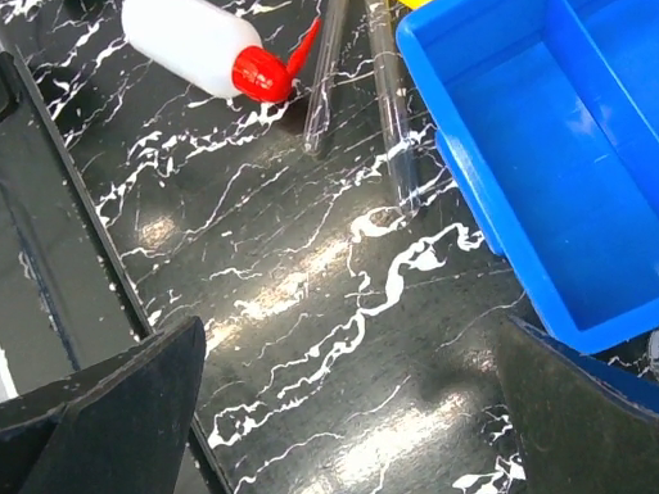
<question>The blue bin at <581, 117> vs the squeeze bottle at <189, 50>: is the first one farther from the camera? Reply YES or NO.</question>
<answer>NO</answer>
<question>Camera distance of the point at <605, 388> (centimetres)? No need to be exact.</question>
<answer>That's 9 centimetres.</answer>
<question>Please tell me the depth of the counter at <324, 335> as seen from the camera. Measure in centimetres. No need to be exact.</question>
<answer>Roughly 34 centimetres from the viewpoint.</answer>
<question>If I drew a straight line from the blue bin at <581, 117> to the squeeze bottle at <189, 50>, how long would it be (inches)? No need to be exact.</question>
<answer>Looks like 11 inches.</answer>
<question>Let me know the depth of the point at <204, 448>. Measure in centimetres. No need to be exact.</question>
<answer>Its depth is about 36 centimetres.</answer>
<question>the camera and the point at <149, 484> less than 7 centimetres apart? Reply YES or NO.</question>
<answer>NO</answer>
